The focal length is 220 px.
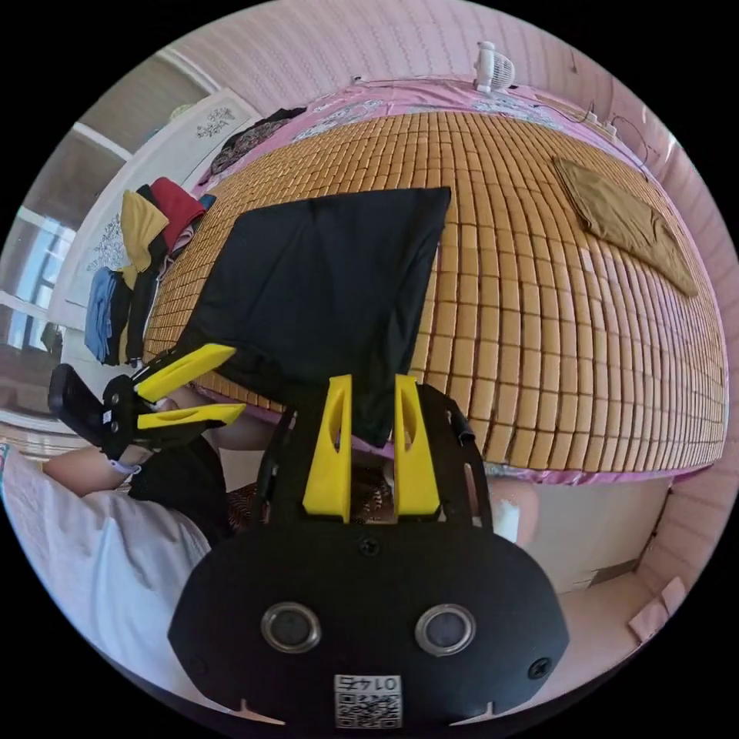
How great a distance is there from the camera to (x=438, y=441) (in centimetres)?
7.7

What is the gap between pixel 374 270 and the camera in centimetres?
24.1

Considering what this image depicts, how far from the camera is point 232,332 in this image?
0.304 m

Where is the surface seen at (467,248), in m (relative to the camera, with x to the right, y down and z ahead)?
(0.120, -0.156, 0.220)

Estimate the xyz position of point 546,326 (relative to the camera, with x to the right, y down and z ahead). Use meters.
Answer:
(0.189, -0.053, 0.182)

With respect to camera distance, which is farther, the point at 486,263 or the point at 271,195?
the point at 271,195

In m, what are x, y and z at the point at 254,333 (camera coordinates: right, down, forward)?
(-0.169, -0.063, 0.288)

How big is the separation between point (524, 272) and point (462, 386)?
0.519 ft

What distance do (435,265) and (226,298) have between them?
349 mm

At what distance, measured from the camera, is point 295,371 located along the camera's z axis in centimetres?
25.4

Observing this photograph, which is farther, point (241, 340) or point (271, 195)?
point (271, 195)

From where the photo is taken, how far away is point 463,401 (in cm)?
19.9

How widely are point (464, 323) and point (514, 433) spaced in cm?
12.3

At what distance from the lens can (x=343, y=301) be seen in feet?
0.810

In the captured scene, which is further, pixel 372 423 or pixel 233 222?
pixel 233 222

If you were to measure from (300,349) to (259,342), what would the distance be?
78mm

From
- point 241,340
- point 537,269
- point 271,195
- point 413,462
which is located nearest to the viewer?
point 413,462

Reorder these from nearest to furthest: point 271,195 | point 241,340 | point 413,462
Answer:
point 413,462 → point 241,340 → point 271,195

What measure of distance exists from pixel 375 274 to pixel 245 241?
312mm

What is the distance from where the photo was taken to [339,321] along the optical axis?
0.244 meters

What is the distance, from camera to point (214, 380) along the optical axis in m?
0.318

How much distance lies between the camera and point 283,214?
0.320 m

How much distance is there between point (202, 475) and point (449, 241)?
1.783 feet
